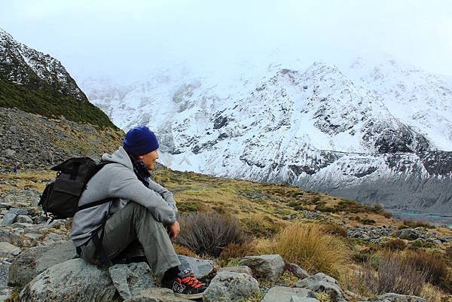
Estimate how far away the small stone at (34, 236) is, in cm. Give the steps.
Endpoints: (24, 234), (42, 237)
True size ≈ 33.5 cm
Size in the image = sqrt((42 - 24)^2 + (237 - 234)^2) = 18 px
Focal length ≈ 410 px
Distance from the camera = focal length * true size / size in the image = 410 * 33.5 / 18 = 763.1 cm
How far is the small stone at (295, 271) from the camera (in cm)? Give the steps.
Endpoints: (284, 262), (307, 277)
True size ≈ 35.1 cm
Size in the image = sqrt((307 - 284)^2 + (277 - 262)^2) = 27 px
Distance from the camera = focal length * true size / size in the image = 410 * 35.1 / 27 = 533.0 cm
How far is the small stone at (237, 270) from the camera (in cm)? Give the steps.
Endpoints: (218, 269), (252, 273)
True size ≈ 39.3 cm
Size in the image = sqrt((252 - 218)^2 + (273 - 269)^2) = 34 px
Distance from the camera = focal length * true size / size in the image = 410 * 39.3 / 34 = 473.9 cm
